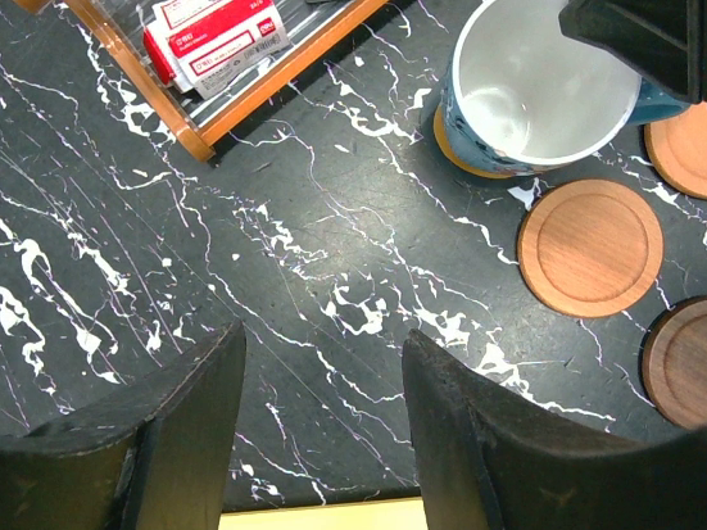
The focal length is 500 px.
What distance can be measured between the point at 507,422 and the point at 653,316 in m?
0.31

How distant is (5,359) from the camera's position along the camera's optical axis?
0.34 metres

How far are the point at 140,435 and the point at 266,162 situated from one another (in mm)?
288

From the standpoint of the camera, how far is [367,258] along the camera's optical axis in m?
0.34

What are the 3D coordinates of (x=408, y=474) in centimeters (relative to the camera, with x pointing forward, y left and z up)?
(33.8, -3.7, -14.1)

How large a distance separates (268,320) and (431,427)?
0.25 metres

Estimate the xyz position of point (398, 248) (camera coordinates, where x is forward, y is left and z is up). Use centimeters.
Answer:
(33.9, -3.0, 1.1)

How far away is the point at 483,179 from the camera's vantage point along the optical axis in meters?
0.34

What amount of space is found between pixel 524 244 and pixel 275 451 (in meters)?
0.21

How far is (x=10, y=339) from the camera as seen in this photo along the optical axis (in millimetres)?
344

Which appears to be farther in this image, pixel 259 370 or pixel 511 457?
pixel 259 370

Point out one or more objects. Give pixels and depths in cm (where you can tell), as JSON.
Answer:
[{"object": "orange-brown coaster", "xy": [451, 152]}, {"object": "marbled table", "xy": [311, 257], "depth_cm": 34.0}]

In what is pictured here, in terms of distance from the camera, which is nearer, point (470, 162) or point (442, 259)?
point (470, 162)

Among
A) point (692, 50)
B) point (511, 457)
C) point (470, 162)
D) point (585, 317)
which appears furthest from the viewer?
point (585, 317)

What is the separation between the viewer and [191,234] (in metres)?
0.34

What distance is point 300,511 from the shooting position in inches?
12.99

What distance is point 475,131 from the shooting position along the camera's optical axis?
0.744ft

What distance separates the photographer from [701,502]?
3.6cm
